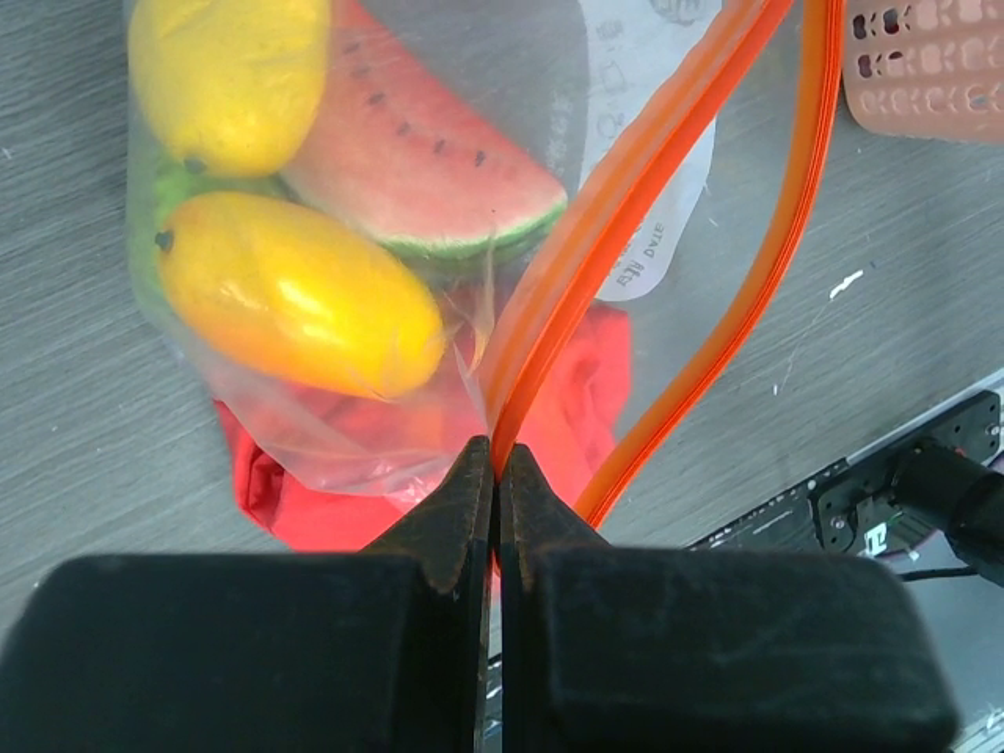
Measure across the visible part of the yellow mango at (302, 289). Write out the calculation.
Real span ~ 6.4 cm
Edges: (265, 373), (334, 219)
Apparent span = sqrt((334 - 265)**2 + (373 - 219)**2) = 169 px
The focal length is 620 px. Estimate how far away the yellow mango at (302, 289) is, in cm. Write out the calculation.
Depth = focal length * real span / apparent span = 620 * 6.4 / 169 = 23.5 cm
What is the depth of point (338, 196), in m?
0.239
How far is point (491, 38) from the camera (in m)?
0.317
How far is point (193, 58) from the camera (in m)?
0.213
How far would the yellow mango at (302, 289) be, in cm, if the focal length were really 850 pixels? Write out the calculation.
Depth = focal length * real span / apparent span = 850 * 6.4 / 169 = 32.2 cm
